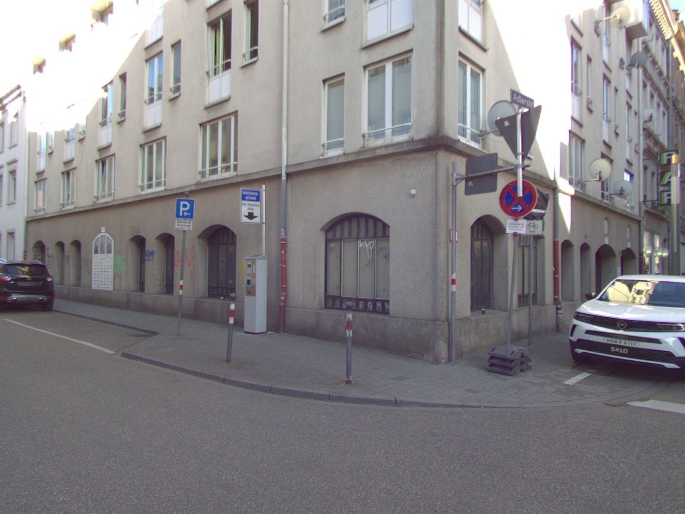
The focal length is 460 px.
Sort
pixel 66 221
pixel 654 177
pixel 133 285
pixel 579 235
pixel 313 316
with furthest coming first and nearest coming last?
pixel 654 177 > pixel 66 221 > pixel 133 285 > pixel 579 235 > pixel 313 316

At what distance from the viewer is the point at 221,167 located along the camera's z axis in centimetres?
1148

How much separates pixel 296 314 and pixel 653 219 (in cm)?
1941

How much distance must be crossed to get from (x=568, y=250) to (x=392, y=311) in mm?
7467

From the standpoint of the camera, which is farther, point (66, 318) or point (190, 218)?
point (66, 318)

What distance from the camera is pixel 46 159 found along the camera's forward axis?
19.8 meters

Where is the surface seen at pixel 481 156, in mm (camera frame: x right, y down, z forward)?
(2518, -1781, 8487)

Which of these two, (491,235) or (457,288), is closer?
(457,288)

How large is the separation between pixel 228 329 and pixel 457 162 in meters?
6.27

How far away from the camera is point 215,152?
13329 mm

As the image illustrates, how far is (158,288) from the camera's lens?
536 inches

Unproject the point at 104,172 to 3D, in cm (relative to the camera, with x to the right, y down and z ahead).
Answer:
(-881, -305, 1647)

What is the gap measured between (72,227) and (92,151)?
320cm

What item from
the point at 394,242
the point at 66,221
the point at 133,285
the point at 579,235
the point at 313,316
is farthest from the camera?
the point at 66,221

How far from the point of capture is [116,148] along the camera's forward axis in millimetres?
15267

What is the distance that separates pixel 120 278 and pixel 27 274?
285 cm

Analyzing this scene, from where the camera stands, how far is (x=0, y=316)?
43.5ft

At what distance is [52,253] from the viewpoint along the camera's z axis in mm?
18922

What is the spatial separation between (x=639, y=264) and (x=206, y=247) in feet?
57.2

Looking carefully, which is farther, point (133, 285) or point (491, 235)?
point (133, 285)

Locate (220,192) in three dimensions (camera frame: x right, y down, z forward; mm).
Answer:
(-3104, -1599, 11501)

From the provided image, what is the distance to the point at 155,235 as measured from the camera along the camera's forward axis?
44.3 ft

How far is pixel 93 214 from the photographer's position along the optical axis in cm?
1636
